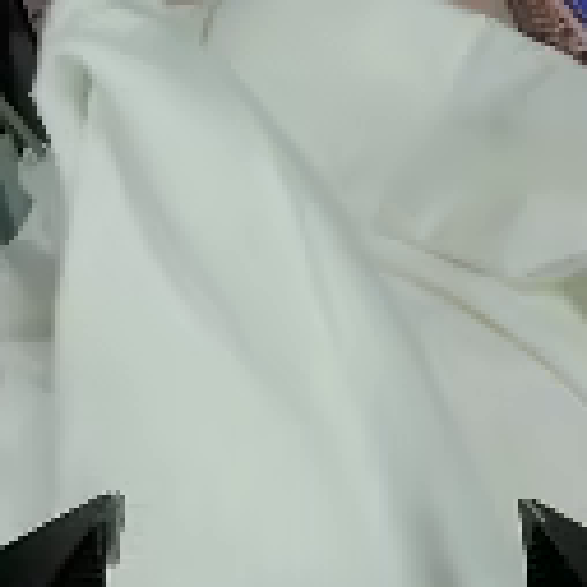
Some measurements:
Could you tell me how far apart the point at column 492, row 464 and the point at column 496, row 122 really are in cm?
Just about 16.7 centimeters.
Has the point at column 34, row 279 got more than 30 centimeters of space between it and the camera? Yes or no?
Yes
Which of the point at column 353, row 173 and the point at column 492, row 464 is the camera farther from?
The point at column 353, row 173 is the farther one.
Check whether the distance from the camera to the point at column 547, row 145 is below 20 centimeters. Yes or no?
No
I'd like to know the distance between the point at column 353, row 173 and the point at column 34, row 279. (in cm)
I get 16.3 centimeters.
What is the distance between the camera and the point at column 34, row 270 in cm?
The point at column 34, row 270 sits about 52.3 centimeters away.
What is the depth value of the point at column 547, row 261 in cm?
Somewhere near 47.5 centimeters.
